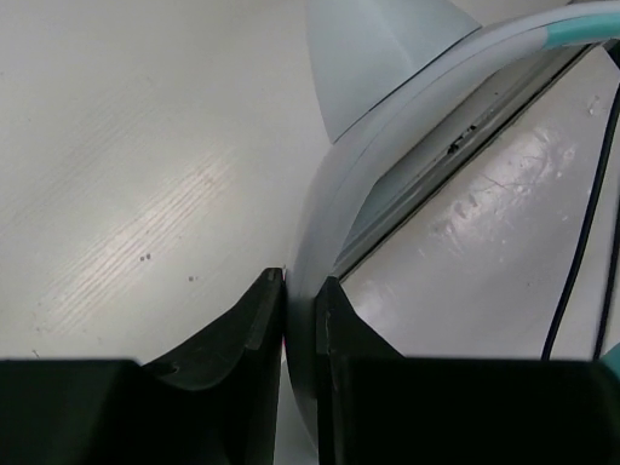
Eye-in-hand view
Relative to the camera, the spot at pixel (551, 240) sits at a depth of 42.0 cm.
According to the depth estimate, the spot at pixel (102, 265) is 38.7 cm from the camera.
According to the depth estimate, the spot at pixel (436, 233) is 40.9 cm from the camera.
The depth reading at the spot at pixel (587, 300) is 43.0 cm.
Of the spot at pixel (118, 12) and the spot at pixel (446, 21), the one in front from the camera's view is the spot at pixel (446, 21).
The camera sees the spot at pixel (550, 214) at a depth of 41.8 cm.
